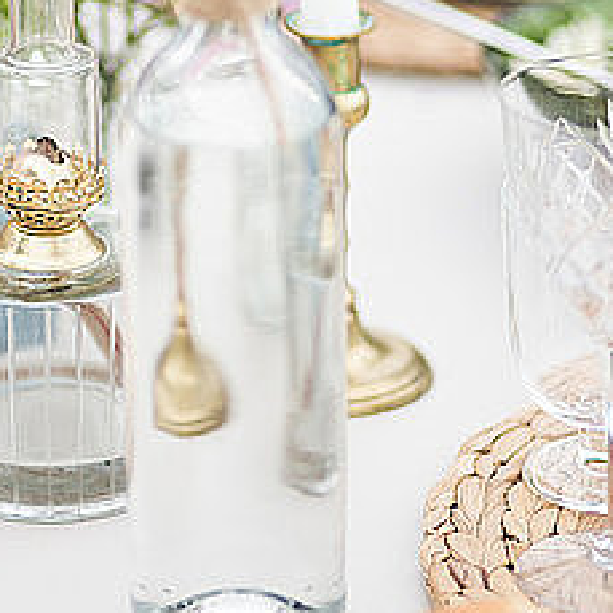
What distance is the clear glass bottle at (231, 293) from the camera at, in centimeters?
Close to 120.3 cm.
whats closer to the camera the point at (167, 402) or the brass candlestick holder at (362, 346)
Going with the point at (167, 402).
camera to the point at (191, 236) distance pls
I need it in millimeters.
About 1199 mm from the camera.
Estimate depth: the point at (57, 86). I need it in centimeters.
Approximately 131.8 cm.
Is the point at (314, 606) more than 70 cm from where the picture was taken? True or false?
True.
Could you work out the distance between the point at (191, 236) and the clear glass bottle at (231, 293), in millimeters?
About 24 mm apart.
